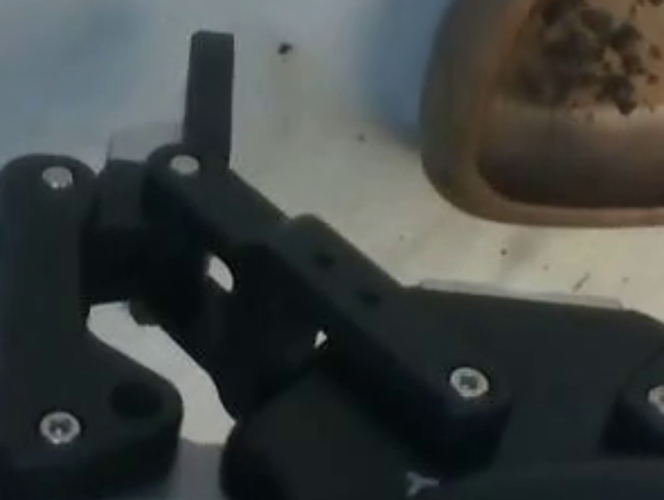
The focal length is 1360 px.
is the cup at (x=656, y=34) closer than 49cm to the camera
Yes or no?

yes

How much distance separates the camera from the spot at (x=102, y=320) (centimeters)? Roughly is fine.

around 31cm

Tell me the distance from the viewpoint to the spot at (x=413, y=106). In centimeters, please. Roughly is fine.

around 28cm

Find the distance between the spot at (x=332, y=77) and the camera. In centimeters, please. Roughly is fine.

around 28cm

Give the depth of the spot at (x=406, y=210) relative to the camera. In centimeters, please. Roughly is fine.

around 30cm

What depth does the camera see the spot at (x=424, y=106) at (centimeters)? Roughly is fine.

around 27cm

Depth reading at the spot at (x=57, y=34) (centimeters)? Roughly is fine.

around 26cm

